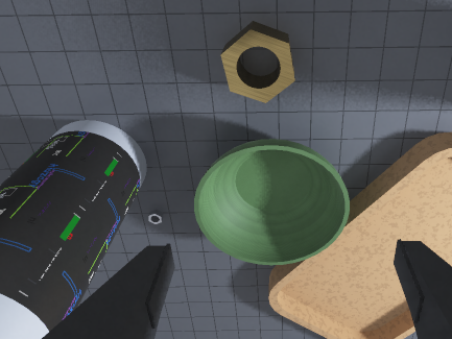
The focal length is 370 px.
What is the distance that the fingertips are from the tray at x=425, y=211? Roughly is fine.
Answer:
8 in
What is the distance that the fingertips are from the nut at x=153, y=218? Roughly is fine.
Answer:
8 in
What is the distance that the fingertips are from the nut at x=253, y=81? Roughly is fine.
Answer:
5 in
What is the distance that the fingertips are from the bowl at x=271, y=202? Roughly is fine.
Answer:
7 in
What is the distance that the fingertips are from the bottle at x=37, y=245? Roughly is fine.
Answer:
5 in
